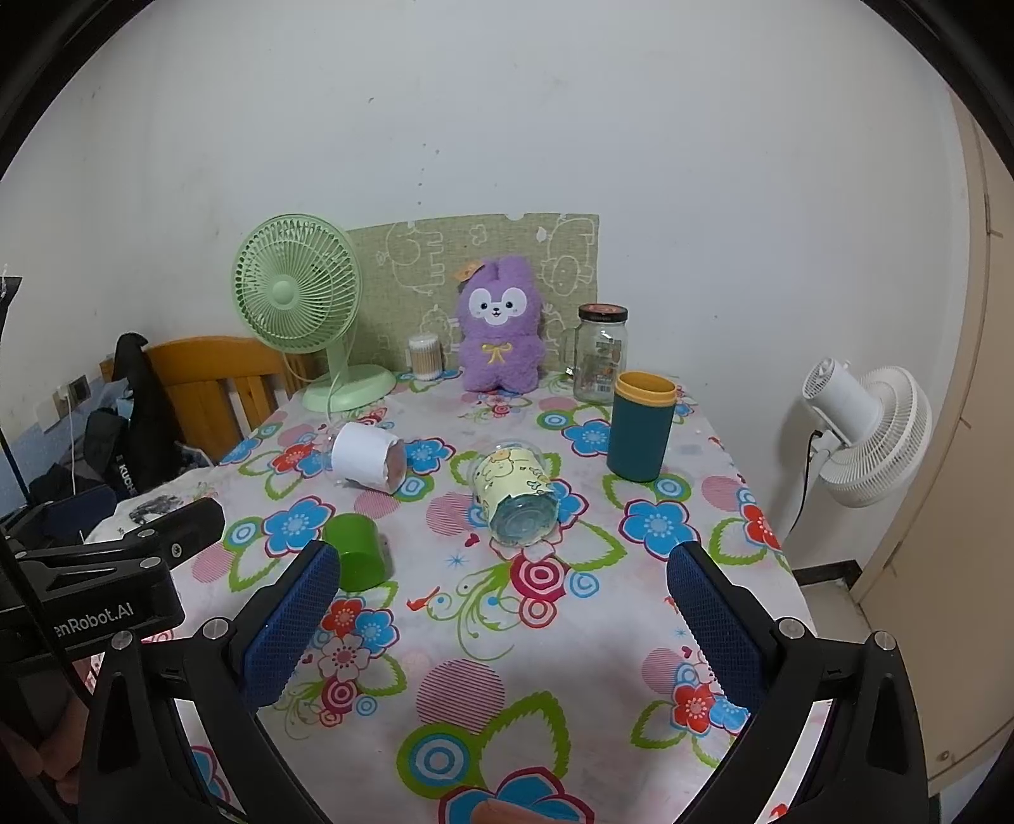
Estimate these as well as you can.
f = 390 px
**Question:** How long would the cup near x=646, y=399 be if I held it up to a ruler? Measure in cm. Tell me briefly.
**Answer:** About 11.7 cm.

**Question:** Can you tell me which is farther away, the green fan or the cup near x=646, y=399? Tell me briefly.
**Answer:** Looks like the green fan.

